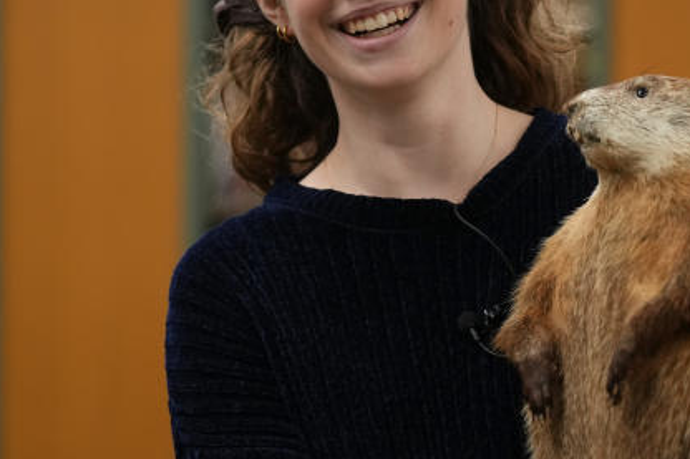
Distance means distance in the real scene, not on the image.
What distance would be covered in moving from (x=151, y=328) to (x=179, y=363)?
3.43 metres

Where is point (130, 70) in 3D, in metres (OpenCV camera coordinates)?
(-0.48, -0.36, 4.78)

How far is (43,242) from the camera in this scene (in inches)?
194

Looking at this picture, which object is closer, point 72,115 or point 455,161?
point 455,161

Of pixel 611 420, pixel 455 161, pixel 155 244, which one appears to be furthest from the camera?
pixel 155 244

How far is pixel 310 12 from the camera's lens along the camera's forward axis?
1.27 meters

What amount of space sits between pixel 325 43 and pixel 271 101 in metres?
0.21

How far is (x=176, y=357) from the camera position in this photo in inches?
51.9

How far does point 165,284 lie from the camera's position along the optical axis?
15.4 ft

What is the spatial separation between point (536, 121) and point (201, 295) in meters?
0.26

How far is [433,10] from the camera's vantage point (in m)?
1.29

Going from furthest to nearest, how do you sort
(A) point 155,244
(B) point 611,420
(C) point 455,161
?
(A) point 155,244 > (C) point 455,161 > (B) point 611,420

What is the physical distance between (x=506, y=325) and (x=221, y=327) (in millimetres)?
209

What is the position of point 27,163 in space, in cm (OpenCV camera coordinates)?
(-73, -15, 495)

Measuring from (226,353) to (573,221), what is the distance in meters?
0.24

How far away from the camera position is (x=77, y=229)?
4.88m

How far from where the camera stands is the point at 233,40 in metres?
1.51

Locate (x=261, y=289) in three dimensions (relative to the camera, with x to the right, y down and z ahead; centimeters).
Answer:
(-5, 4, 133)

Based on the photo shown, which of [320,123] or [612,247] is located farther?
[320,123]

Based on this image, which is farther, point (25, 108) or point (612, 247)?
point (25, 108)

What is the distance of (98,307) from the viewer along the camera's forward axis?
4.86 metres

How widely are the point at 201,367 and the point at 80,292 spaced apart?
11.9 feet

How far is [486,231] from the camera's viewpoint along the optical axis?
1.35 m
